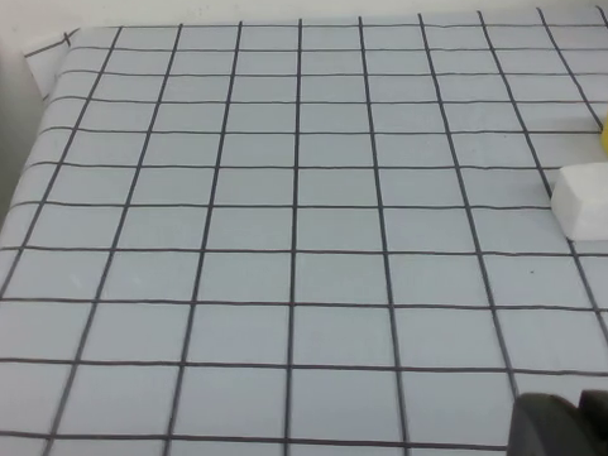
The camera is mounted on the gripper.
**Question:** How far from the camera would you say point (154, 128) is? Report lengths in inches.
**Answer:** Looks like 19.6 in.

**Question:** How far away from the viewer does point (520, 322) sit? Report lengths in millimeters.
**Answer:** Approximately 361 mm.

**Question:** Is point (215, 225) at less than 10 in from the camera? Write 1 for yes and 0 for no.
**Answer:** 0

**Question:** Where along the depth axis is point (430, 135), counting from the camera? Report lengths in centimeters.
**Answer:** 49.1 cm.

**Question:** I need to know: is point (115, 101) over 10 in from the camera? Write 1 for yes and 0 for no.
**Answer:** 1

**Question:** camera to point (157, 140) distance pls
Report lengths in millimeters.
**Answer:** It's about 485 mm away.

